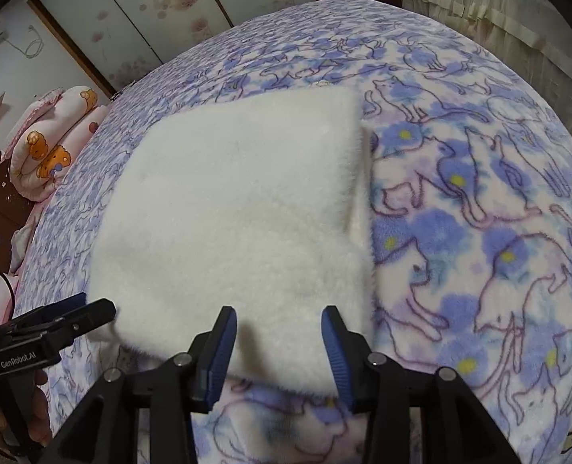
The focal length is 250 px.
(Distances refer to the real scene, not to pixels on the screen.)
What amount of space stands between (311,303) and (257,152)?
13.1 centimetres

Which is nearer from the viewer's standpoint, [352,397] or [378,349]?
[352,397]

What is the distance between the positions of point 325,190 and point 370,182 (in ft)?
0.23

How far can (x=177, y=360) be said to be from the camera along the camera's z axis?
68 millimetres

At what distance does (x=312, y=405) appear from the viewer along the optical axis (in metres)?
0.14

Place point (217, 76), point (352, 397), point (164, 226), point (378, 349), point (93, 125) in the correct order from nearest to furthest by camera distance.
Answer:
point (352, 397), point (378, 349), point (164, 226), point (217, 76), point (93, 125)

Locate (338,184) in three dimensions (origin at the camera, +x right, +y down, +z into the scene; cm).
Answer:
(3.4, -3.1, 15.6)

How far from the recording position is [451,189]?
0.567ft

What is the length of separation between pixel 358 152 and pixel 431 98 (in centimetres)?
16.9

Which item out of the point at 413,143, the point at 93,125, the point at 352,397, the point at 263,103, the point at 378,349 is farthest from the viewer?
the point at 93,125

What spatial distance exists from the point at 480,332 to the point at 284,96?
282mm

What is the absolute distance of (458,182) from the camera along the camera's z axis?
0.17 meters

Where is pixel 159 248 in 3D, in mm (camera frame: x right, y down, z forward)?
(-94, 11, 166)

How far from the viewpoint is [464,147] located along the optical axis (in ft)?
0.60

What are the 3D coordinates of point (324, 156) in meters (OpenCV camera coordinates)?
(0.028, -0.054, 0.168)

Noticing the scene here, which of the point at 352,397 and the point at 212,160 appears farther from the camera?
the point at 212,160

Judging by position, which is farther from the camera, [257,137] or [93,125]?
[93,125]

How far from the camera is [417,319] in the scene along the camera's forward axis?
0.471 ft

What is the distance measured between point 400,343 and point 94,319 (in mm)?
216

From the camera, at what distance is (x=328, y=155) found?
6.63 inches

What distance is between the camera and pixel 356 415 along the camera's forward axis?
12.4 cm

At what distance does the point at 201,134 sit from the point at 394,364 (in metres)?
0.26

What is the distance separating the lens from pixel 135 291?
6.20 inches
